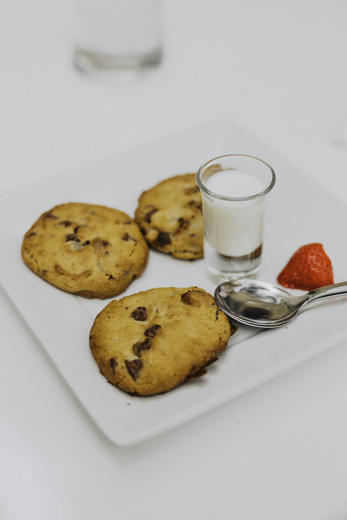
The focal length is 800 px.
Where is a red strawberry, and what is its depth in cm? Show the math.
Location: (307, 269)
Endpoints: (279, 283), (329, 258)
Size in pixels = √((329 - 279)² + (283 - 258)²) = 56 px
Physical size ≈ 3.2 cm
Distance from the camera = focal length × physical size / size in pixels = 800 × 3.2 / 56 = 45.7 cm
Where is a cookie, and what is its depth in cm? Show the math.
Location: (158, 339)
Endpoints: (93, 355), (228, 320)
Size in pixels = √((228 - 93)² + (355 - 320)²) = 139 px
Physical size ≈ 7.1 cm
Distance from the camera = focal length × physical size / size in pixels = 800 × 7.1 / 139 = 40.9 cm
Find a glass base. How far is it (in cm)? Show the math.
Location: (115, 63)
Endpoints: (73, 61), (159, 64)
Size in pixels = √((159 - 73)² + (64 - 61)²) = 86 px
Physical size ≈ 7.4 cm
Distance from the camera = focal length × physical size / size in pixels = 800 × 7.4 / 86 = 68.8 cm
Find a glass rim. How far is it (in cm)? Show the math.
Location: (235, 198)
Endpoints: (196, 178), (275, 180)
Size in pixels = √((275 - 196)² + (180 - 178)²) = 79 px
Physical size ≈ 4.4 cm
Distance from the camera = focal length × physical size / size in pixels = 800 × 4.4 / 79 = 44.6 cm
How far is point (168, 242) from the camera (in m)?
0.49
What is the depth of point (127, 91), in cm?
68.8
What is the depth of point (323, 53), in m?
0.76
